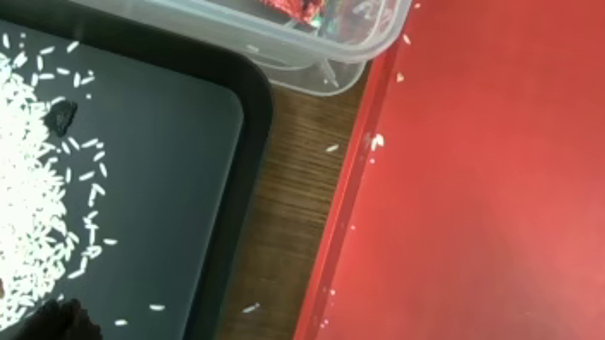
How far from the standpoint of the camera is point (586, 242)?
1.044ft

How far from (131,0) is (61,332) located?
5.83 inches

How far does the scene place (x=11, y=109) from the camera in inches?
10.22

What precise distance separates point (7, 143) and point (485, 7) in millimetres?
249

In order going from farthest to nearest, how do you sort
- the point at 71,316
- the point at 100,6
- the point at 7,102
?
the point at 7,102, the point at 100,6, the point at 71,316

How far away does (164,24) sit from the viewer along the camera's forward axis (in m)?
0.233

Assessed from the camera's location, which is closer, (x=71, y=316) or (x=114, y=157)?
(x=71, y=316)

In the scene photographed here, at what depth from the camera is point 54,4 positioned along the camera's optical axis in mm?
239

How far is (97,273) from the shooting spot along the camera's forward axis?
0.270 m

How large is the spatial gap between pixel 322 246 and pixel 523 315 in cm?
12.5

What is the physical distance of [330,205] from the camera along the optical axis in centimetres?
29.2

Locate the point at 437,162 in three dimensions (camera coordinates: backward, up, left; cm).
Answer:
(-29.9, 0.4, -7.4)

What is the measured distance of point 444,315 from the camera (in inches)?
11.88

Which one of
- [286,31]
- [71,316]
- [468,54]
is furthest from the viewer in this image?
[468,54]

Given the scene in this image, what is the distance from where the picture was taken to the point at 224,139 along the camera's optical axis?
0.915ft

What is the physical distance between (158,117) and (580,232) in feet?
0.802

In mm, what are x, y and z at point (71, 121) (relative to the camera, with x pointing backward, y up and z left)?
(-264, 23, 103)

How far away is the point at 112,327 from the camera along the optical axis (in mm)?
272

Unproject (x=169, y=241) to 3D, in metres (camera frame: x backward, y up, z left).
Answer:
(-0.276, -0.033, 0.062)

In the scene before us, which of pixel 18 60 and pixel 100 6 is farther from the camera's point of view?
pixel 18 60

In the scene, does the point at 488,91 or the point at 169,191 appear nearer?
the point at 169,191

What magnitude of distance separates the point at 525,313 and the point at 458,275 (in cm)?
4.9

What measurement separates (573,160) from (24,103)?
28.9cm
